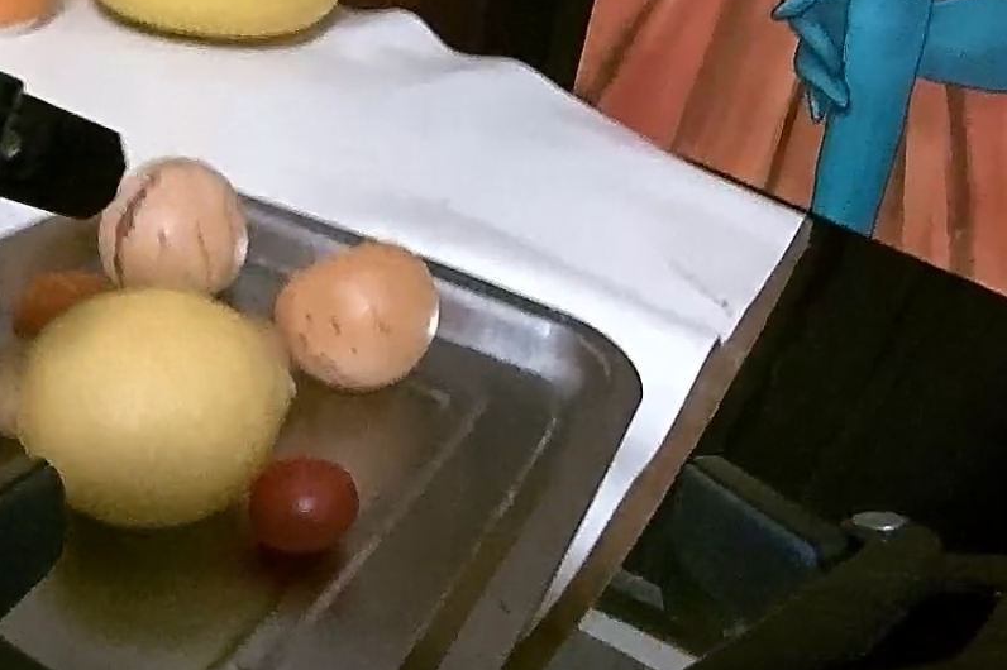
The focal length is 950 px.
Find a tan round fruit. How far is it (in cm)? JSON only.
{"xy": [357, 315], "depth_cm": 26.3}
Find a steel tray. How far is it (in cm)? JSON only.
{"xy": [561, 364], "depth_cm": 30.6}
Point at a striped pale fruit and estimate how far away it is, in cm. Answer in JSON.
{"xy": [173, 239], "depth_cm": 29.3}
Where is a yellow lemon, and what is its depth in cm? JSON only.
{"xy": [153, 403], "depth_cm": 19.7}
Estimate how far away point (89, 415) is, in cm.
19.7
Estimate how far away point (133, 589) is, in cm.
19.9
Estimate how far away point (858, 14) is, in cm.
70.2
